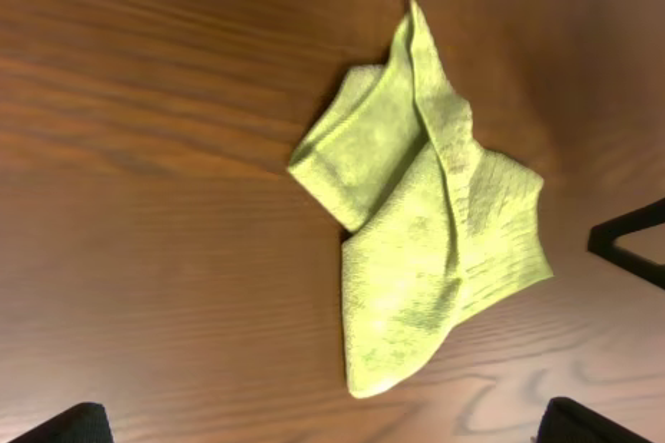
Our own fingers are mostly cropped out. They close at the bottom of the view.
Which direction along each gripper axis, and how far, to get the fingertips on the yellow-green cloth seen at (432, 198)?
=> right 0.087 metres; down 0.042 metres; forward 0.266 metres
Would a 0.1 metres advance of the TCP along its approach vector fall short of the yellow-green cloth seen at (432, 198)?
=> yes
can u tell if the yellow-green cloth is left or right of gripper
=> right
